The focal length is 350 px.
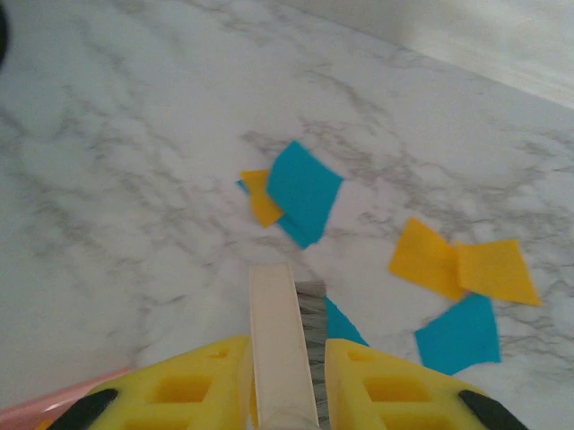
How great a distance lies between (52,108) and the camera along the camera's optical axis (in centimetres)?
28.4

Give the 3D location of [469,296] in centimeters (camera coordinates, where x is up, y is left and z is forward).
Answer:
(-5.8, -13.4, 25.8)

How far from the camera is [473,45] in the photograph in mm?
329

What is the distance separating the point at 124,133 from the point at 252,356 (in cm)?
25.0

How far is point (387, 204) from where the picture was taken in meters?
0.282

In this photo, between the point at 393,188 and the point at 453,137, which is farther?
the point at 453,137

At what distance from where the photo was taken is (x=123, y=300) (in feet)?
0.763

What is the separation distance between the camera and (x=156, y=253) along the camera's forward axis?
0.811 ft

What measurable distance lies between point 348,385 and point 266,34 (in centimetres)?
34.9

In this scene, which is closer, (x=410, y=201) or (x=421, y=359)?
(x=421, y=359)

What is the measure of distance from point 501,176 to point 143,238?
0.980 feet

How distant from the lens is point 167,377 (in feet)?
0.229

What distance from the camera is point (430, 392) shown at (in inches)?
2.50

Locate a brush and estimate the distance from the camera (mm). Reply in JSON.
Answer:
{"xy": [273, 340], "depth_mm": 89}

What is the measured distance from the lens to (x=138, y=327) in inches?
8.94

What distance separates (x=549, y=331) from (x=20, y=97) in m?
0.449

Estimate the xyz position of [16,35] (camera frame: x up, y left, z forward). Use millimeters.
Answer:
(161, 238, 309)

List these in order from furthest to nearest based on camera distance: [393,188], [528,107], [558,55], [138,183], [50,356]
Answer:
[528,107], [558,55], [393,188], [138,183], [50,356]
